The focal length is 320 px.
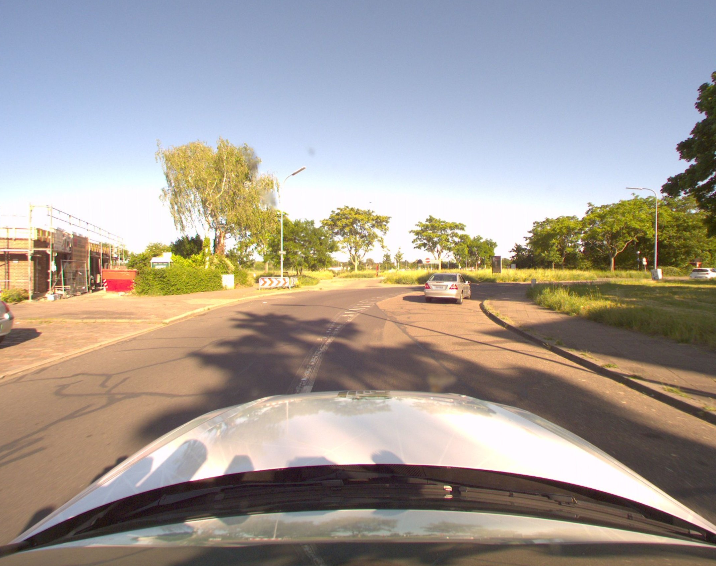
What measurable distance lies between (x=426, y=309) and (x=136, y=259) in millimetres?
36097

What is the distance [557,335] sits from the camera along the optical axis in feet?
23.7

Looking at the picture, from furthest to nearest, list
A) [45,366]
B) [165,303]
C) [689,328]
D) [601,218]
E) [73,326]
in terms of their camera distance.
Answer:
[601,218] → [165,303] → [73,326] → [689,328] → [45,366]

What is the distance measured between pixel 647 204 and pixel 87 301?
6244cm

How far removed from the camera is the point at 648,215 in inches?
1762

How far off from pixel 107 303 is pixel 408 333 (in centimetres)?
1413

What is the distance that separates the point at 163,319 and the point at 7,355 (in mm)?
4293

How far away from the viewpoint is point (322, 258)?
31.4 m

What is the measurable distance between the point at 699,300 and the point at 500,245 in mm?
57293

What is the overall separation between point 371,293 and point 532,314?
1051 cm

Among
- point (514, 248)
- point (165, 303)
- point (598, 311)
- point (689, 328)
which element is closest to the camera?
point (689, 328)

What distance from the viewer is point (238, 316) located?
36.8 ft

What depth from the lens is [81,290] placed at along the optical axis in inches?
796

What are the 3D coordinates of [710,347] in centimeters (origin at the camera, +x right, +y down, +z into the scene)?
(620, 112, 568)

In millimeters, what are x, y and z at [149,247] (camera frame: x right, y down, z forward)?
(-25535, -4303, 39299)

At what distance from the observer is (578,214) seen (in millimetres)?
62804

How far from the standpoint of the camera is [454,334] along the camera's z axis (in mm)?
7583

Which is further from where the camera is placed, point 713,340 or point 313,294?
point 313,294

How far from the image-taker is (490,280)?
3581 cm

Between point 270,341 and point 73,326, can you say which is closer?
point 270,341

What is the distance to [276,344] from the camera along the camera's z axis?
22.2 feet

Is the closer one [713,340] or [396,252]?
[713,340]

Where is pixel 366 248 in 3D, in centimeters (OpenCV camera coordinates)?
(141, -582, 5427)
